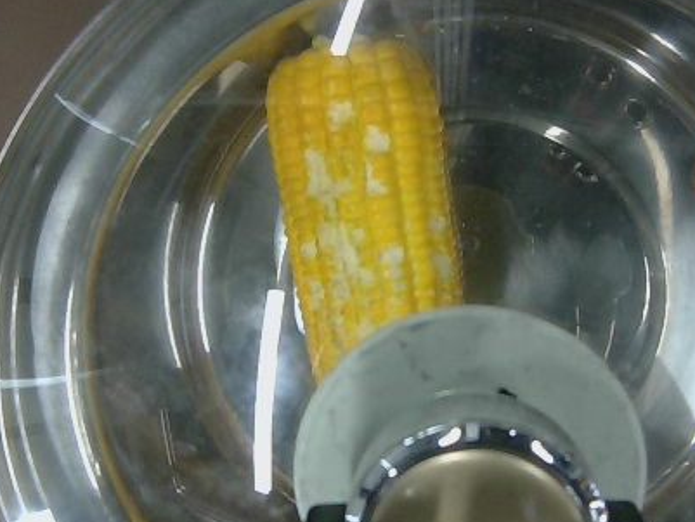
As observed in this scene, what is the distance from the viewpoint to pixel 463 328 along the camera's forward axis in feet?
0.493

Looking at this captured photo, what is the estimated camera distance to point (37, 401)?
0.687 ft

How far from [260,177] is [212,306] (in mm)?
47

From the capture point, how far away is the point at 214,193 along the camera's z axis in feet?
0.854

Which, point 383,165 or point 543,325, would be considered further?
point 383,165

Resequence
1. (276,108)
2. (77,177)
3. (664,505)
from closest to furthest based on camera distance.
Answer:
(77,177) < (276,108) < (664,505)

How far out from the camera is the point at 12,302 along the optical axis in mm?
201

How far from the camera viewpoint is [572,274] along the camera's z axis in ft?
0.919

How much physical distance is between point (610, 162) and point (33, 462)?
0.196m

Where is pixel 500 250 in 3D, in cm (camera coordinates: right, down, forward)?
(5.4, -0.4, 28.2)

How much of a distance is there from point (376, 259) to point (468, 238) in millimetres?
67

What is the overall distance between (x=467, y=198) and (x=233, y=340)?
9.5cm

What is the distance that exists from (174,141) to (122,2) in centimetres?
4.1

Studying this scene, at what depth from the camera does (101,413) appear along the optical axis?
224 millimetres

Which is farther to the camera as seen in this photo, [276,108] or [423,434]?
[276,108]

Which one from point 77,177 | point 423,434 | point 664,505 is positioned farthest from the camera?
point 664,505

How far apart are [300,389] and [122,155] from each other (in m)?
0.117

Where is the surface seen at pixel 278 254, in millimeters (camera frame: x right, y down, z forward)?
(-23, -2, 274)

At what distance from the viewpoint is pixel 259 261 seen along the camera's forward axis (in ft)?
0.903

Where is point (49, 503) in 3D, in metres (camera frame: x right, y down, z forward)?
(-0.076, 0.062, 0.212)

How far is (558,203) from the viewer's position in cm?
27.6

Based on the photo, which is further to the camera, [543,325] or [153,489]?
[153,489]

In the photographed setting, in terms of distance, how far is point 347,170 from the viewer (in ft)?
0.718
